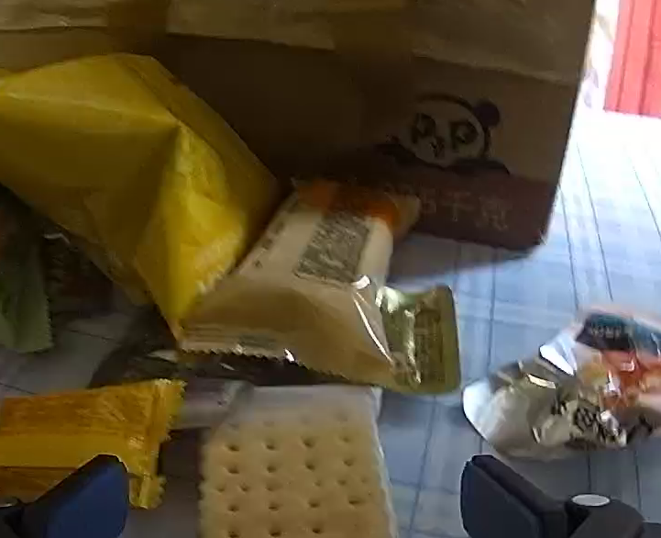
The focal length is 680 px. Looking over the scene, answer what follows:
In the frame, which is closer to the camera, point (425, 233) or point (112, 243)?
point (112, 243)

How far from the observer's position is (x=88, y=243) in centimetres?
21.8

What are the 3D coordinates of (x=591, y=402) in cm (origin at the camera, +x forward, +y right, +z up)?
(20.0, 8.2, -4.1)

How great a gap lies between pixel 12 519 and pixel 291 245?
0.479 feet

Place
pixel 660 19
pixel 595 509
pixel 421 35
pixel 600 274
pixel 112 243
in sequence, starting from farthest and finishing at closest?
1. pixel 660 19
2. pixel 600 274
3. pixel 421 35
4. pixel 112 243
5. pixel 595 509

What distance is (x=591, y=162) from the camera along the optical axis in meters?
0.395

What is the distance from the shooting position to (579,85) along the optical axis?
255mm

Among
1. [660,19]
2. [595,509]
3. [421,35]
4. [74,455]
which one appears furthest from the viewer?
[660,19]

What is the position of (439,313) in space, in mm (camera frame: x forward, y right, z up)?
(240, 39, -15)

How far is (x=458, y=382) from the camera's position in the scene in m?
0.212

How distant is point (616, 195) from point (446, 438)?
0.222m

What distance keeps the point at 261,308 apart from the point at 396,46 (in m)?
0.126

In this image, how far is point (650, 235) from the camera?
32.1cm

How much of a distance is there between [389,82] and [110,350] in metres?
0.150

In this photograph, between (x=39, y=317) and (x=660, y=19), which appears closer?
(x=39, y=317)

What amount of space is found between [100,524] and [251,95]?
21.8cm

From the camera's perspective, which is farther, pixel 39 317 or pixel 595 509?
pixel 39 317

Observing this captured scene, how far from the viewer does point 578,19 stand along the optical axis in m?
0.241

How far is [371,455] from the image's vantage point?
0.569ft

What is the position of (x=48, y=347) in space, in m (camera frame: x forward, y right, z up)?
(0.224, -0.098, -0.027)

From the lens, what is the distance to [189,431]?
0.197 metres

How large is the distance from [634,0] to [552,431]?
0.630 meters

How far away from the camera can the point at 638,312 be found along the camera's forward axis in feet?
0.859
